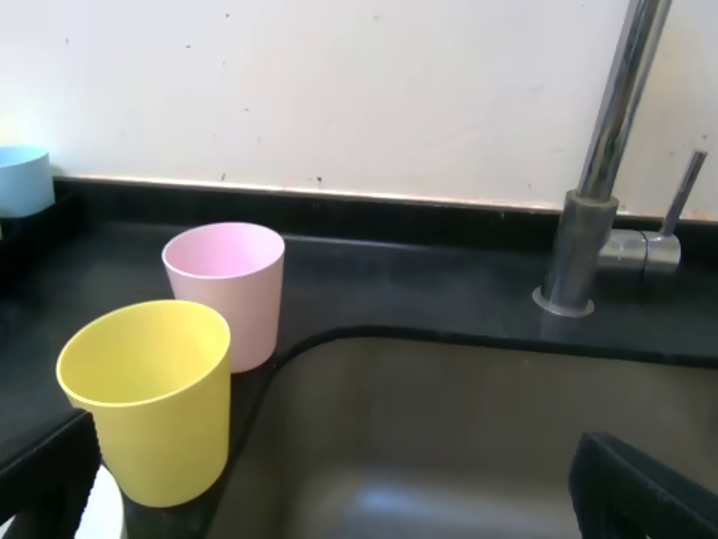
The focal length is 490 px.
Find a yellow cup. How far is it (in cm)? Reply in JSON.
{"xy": [142, 364], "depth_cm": 26.2}
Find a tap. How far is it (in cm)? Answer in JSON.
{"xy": [591, 246], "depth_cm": 36.8}
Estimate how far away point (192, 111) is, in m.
0.481
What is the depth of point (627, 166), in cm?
44.9
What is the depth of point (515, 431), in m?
0.322
